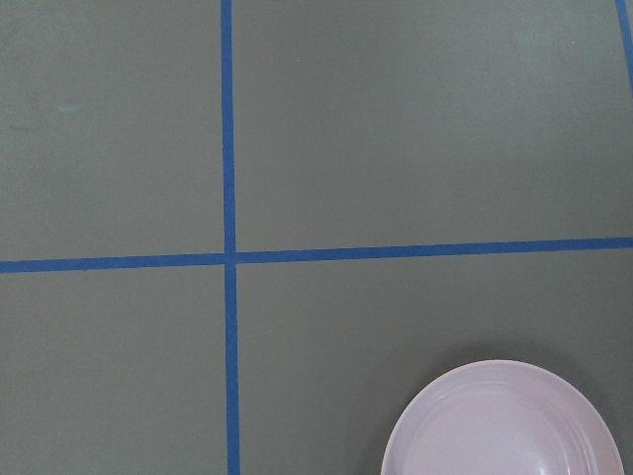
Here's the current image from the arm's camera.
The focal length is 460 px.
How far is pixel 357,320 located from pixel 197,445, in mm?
Approximately 170 mm.
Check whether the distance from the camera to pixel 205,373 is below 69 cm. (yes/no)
yes
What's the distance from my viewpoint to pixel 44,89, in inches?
The depth is 16.6 in.
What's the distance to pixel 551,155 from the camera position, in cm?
I'd say 43.9 cm.
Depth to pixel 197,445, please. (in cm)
Roughly 38.0 cm from the viewpoint.
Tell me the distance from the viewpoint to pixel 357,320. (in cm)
Approximately 40.4 cm.
